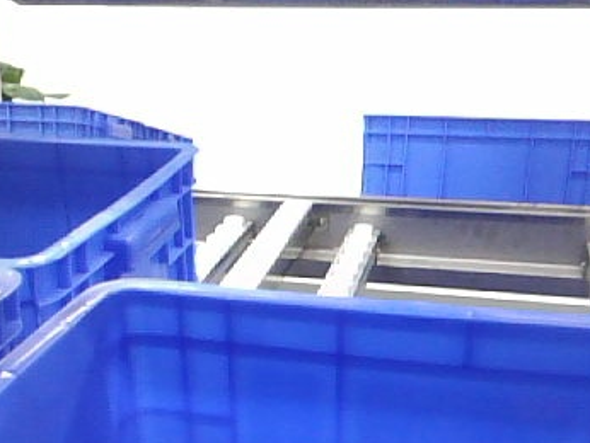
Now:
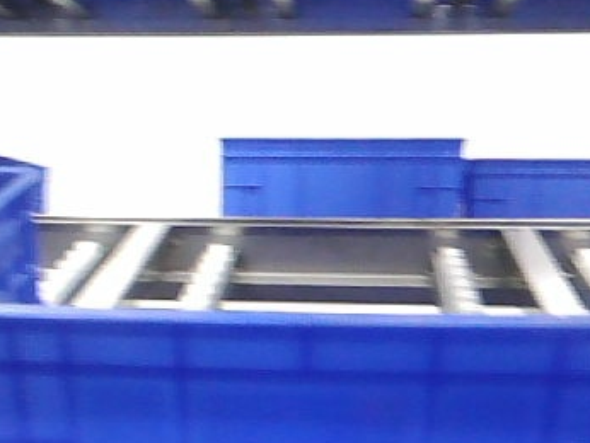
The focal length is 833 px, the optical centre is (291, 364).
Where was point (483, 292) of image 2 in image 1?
out of view
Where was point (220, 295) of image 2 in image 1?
[366, 277]
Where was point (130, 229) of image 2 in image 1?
[274, 205]
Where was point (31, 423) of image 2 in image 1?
[194, 397]
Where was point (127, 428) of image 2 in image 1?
[285, 410]
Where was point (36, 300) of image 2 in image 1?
[193, 275]
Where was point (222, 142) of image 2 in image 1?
[366, 118]
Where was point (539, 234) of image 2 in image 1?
out of view
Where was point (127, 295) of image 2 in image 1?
[272, 272]
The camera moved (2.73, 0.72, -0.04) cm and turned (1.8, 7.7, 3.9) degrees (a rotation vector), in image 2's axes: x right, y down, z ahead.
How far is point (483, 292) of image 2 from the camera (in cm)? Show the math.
In image 1: out of view, so can't triangulate
Depth by eye: about 104.3 cm
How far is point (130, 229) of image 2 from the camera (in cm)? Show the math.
In image 1: (274, 205)
Lens distortion: small
Without the rotation = (274, 205) rotated by (-1.8, -7.7, -3.9) degrees = (151, 236)
Shift in x = 151 - 130 = 21 px
Pixels from centre = 151 - 291 = -140 px
Depth = (focal length * move right - pixels from centre * move ahead) / shift = (833 * 2.73 - (-140) * (-0.04)) / 21 = (2274.09 - 5.6) / 21 = 2268.49 / 21 = 108.0 cm
